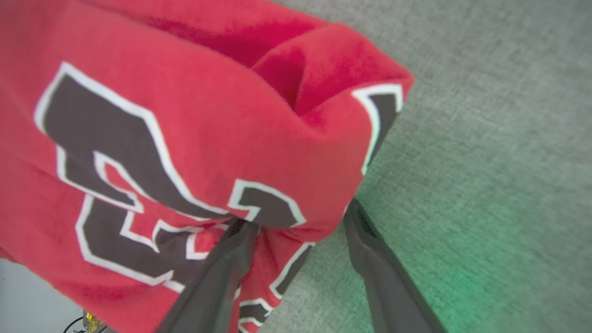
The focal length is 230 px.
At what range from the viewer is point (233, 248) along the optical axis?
0.079m
